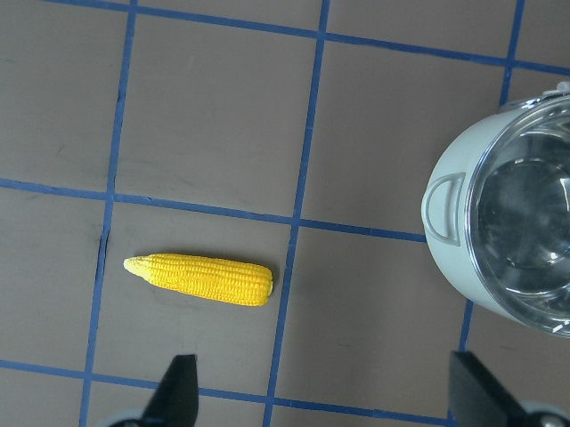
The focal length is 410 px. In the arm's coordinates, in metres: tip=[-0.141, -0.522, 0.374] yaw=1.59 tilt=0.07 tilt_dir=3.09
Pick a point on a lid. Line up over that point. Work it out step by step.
Lid: at (517, 220)
Going straight down, the gripper lands at: (296, 249)
Gap right in the image ≈ 0.269 m
Gap up in the image ≈ 0.037 m
Image right, in the arm's axes = (cos(yaw), sin(yaw)) = (cos(1.59), sin(1.59)) = (-0.019, 1.000)
Image up, in the arm's axes = (-sin(yaw), cos(yaw)) = (-1.000, -0.019)
Move = gap right * image right + gap up * image up = 0.269 * (-0.019, 1.000) + 0.037 * (-1.000, -0.019) = (-0.042, 0.268) m
New position = tip + move = (-0.141, -0.522) + (-0.042, 0.268) = (-0.183, -0.254) m
Distance to move = sqrt((-0.042)^2 + 0.268^2) = 0.271 m
Lined up already (within 0.02 m)? 0.271 >= 0.02, so no
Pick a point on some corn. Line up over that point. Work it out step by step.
Corn: at (224, 280)
Going straight down, the gripper lands at: (296, 249)
Gap right in the image ≈ -0.086 m
Gap up in the image ≈ -0.031 m
Image right, in the arm's axes = (cos(yaw), sin(yaw)) = (cos(1.59), sin(1.59)) = (-0.019, 1.000)
Image up, in the arm's axes = (-sin(yaw), cos(yaw)) = (-1.000, -0.019)
Move = gap right * image right + gap up * image up = -0.086 * (-0.019, 1.000) + (-0.031) * (-1.000, -0.019) = (0.033, -0.085) m
New position = tip + move = (-0.141, -0.522) + (0.033, -0.085) = (-0.108, -0.607) m
Distance to move = sqrt(0.033^2 + (-0.085)^2) = 0.091 m
Lined up already (within 0.02 m)? 0.091 >= 0.02, so no
